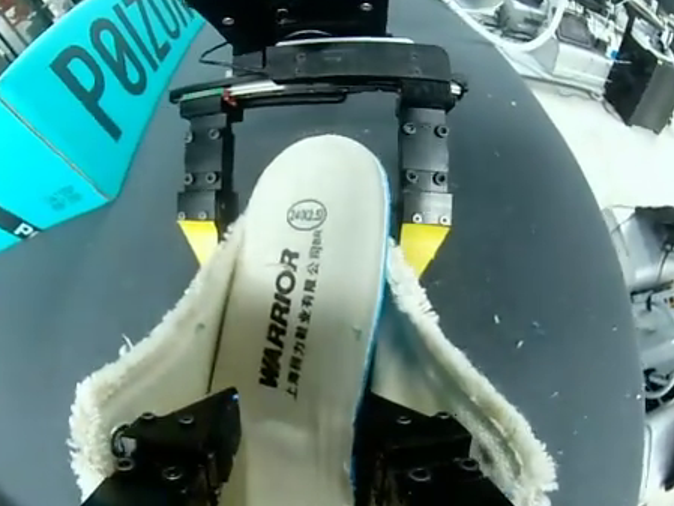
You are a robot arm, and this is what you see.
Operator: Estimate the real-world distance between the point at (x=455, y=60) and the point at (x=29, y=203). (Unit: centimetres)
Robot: The point at (x=455, y=60) and the point at (x=29, y=203) are 41.6 cm apart.
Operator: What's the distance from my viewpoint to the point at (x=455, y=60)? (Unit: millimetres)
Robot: The distance from the camera to the point at (x=455, y=60) is 250 mm.
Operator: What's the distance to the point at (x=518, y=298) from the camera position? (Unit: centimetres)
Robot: Relative to the camera, the point at (x=518, y=298) sits at a depth of 15.0 cm.
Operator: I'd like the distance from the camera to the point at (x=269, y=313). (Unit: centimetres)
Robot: The point at (x=269, y=313) sits 11.0 cm from the camera.
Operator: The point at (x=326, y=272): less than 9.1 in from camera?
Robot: Yes
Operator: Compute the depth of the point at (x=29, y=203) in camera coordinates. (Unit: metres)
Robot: The point at (x=29, y=203) is at a depth of 0.180 m.
